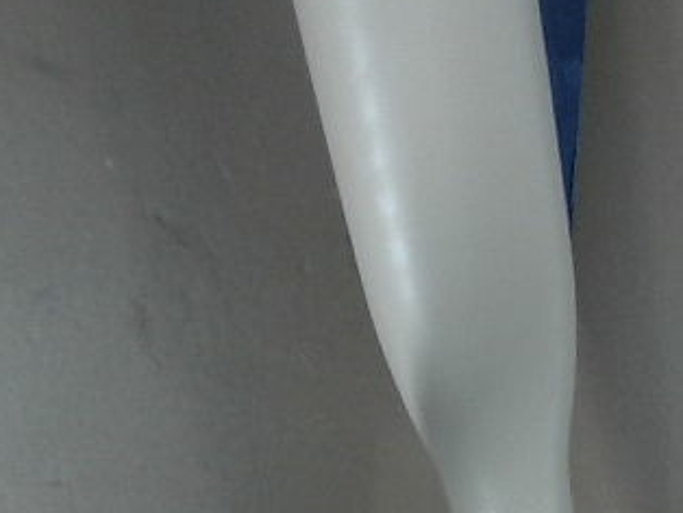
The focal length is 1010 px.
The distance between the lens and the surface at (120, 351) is 0.238 m.
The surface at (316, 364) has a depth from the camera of 0.237 m.
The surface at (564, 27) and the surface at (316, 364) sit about 0.094 m from each other.
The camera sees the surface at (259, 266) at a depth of 0.232 m.
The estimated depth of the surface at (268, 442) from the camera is 0.242 m.
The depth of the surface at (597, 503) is 0.242 m.
